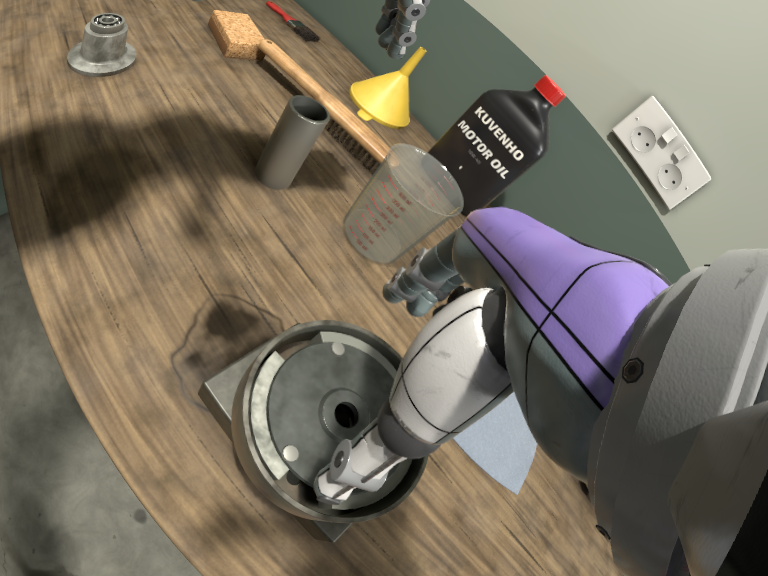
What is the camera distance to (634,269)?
65 mm

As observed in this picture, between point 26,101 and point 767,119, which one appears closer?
point 26,101

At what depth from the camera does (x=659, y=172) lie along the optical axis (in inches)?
16.69

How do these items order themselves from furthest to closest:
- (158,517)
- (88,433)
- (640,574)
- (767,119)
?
1. (88,433)
2. (767,119)
3. (158,517)
4. (640,574)

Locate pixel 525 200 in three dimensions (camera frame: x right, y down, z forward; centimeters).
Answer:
(23.3, -14.4, 58.2)

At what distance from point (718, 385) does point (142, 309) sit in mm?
292

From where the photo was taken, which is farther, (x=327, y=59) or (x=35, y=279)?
(x=327, y=59)

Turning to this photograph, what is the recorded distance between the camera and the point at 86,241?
0.737 feet

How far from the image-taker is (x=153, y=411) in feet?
0.68

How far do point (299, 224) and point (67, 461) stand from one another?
97.2cm

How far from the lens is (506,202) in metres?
0.60

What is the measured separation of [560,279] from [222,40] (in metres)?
0.55

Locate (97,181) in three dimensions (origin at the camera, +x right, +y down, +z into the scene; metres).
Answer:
(-0.244, -0.091, 0.249)

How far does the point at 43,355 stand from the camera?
2.482ft

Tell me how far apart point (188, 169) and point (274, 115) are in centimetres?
15.5

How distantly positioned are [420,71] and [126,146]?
502mm

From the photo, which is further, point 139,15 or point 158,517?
point 139,15

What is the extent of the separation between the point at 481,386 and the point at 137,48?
0.53m

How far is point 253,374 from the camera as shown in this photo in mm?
176

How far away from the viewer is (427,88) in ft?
1.96

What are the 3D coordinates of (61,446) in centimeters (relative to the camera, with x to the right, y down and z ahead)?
(-85.9, 42.2, 68.5)

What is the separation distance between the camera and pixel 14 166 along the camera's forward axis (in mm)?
201

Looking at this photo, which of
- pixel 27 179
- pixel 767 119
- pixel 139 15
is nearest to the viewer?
pixel 27 179
